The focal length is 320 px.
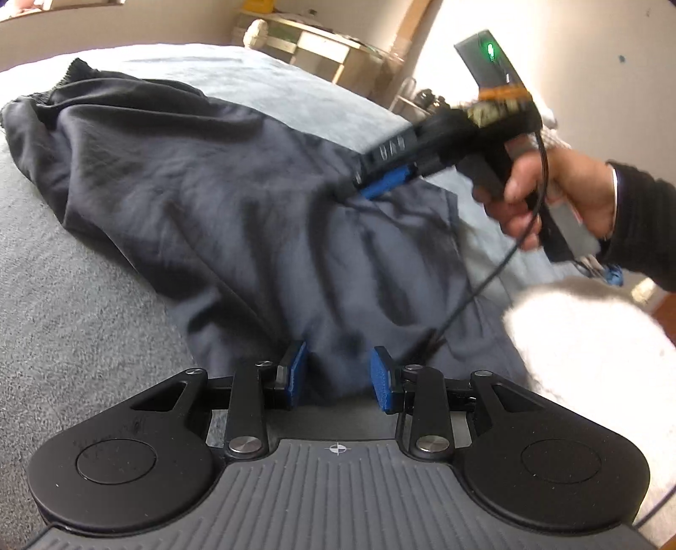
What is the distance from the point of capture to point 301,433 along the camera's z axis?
0.130 m

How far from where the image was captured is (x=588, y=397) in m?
0.152

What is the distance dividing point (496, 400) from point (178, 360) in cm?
12.9

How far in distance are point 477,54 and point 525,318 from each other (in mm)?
205

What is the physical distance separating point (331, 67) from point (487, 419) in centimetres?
165.5

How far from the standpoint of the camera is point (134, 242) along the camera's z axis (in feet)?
0.455

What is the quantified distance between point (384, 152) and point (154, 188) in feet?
0.494

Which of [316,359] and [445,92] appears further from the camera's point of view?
[445,92]

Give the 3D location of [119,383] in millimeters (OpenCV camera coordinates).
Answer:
(-98, 47, 110)

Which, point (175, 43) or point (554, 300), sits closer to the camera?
point (554, 300)

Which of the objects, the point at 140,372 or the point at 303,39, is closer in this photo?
the point at 140,372

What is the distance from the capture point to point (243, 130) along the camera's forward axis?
27.5 cm

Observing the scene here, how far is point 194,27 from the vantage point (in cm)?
109.1

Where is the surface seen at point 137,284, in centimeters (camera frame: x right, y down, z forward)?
(-10.9, 0.4, 14.6)

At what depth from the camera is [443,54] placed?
1322mm

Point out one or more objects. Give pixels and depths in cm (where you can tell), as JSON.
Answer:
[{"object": "black cable", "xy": [477, 292]}, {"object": "grey blanket", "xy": [85, 296], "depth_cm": 12.6}]

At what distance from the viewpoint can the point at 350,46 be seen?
1.169m

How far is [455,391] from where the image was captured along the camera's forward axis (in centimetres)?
8.8
